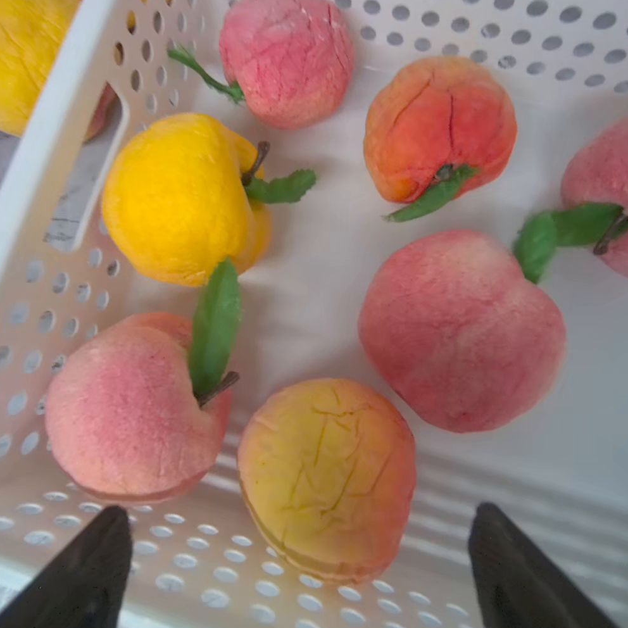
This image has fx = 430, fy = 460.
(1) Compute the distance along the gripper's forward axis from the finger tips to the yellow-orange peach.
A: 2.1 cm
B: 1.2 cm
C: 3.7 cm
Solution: C: 3.7 cm
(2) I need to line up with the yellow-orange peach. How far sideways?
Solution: 0.8 cm to the right
